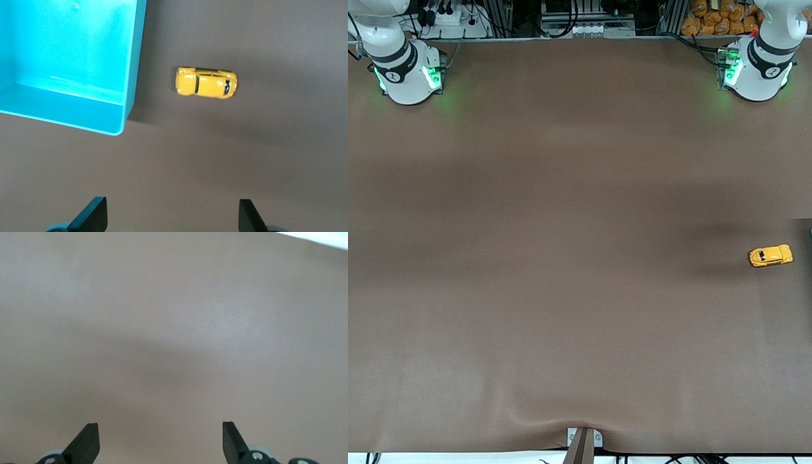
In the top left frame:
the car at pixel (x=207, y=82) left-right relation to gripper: Right
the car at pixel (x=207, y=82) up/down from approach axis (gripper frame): Up by 0.116 m
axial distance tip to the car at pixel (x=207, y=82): 0.218 m
